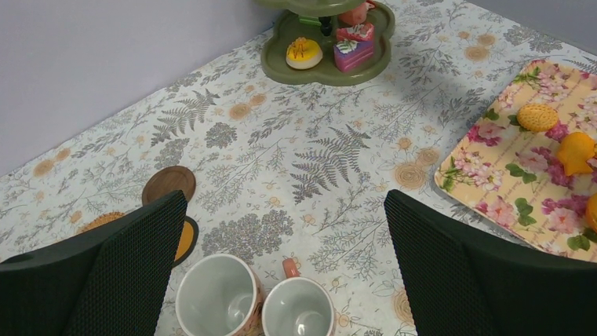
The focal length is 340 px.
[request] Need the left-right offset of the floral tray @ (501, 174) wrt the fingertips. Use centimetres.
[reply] 27.6 centimetres to the right, roughly.
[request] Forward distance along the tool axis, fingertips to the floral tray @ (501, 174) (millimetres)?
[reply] The floral tray @ (501, 174) is 177 millimetres ahead.
